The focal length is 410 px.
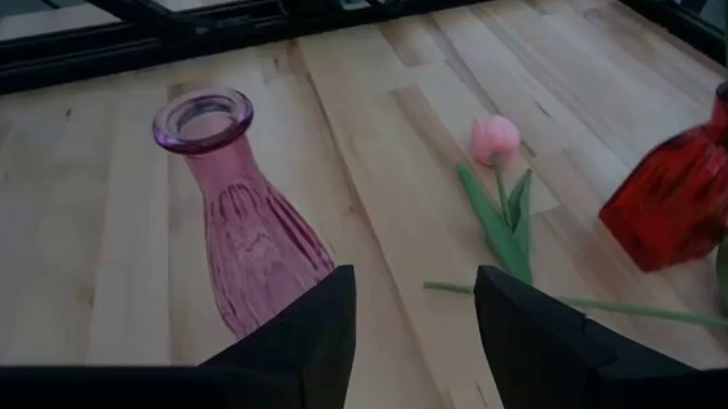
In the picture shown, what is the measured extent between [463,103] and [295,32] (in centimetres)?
20.5

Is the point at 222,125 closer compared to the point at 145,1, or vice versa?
the point at 222,125

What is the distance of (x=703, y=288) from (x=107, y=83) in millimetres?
520

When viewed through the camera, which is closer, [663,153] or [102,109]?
[663,153]

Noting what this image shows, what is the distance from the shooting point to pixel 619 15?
452mm

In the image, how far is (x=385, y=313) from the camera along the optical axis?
24.4 centimetres

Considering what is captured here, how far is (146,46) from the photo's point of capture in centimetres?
42.0

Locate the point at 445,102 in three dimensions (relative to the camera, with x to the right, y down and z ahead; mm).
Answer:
(73, -92, 369)

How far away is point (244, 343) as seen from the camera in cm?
6.5

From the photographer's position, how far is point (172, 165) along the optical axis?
334 millimetres

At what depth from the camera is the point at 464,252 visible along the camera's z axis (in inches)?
10.52

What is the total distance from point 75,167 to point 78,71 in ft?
0.44

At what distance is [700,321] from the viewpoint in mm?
227

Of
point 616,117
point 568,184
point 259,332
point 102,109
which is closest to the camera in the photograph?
point 259,332

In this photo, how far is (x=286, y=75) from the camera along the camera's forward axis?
1.336ft

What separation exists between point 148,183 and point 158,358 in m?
0.14

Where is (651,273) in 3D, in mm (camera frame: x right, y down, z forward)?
(181, 44, 249)

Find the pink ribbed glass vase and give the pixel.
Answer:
(235,222)
